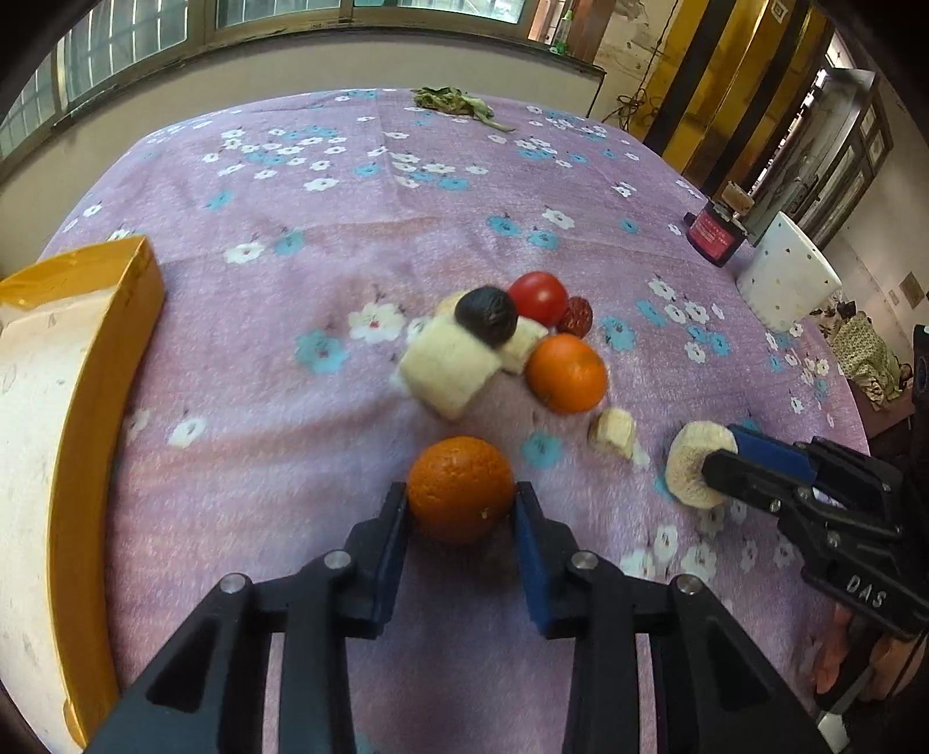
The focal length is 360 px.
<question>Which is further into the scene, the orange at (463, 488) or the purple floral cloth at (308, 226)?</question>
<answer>purple floral cloth</answer>
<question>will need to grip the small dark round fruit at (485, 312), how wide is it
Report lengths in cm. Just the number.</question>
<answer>2.5</answer>
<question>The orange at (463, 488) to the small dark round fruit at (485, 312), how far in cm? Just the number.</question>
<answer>6.9</answer>
